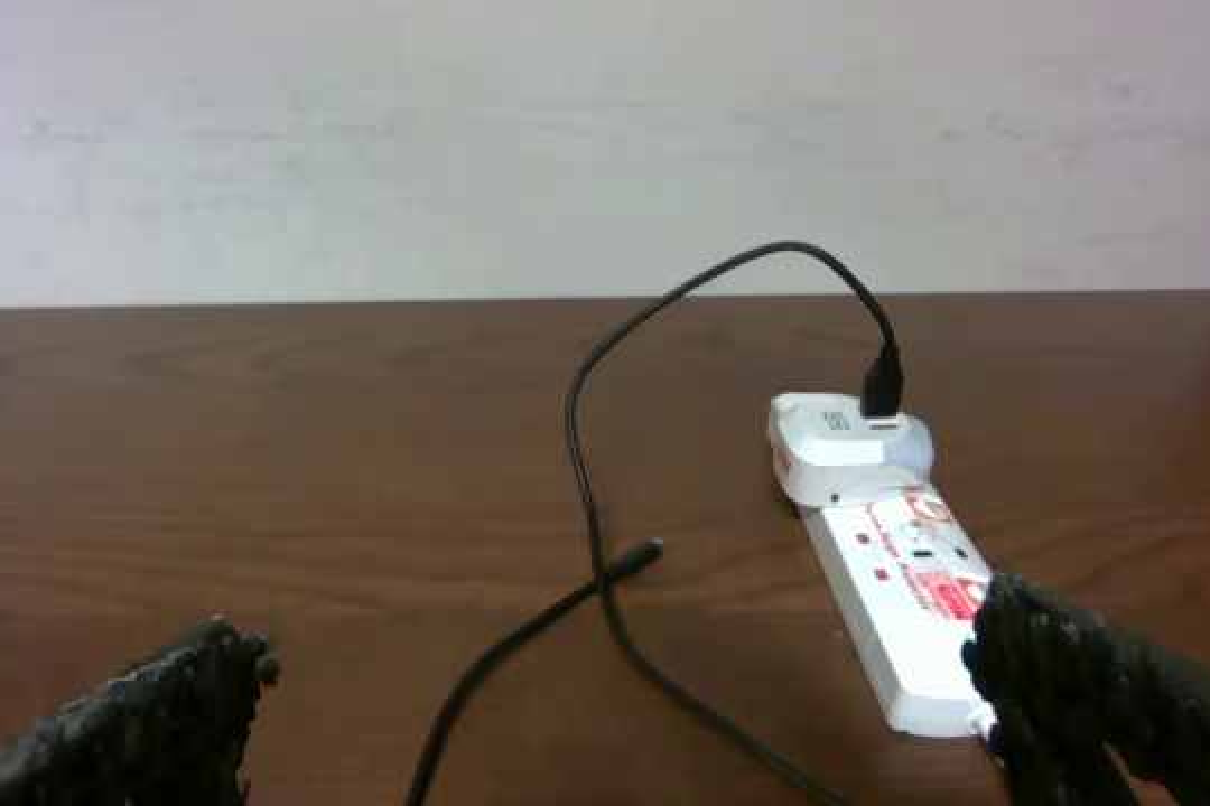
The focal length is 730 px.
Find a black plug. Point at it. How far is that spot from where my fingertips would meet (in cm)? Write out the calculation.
Where the fingertips would meet: pixel (583, 667), depth: about 9.5 cm
Black plug: pixel (883, 379), depth: about 33.7 cm
Forward = object depth - fingertip depth = 33.7 - 9.5 = 24.2 cm
Right of the fingertips: about 13.9 cm
Down from the fingertips: about -4.4 cm
Distance = sqrt(forward^2 + right^2 + down^2) = sqrt(24.2^2 + 13.9^2 + (-4.4)^2) = 28.3 cm
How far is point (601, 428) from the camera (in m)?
0.44
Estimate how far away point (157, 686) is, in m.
0.08
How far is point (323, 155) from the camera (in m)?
0.56
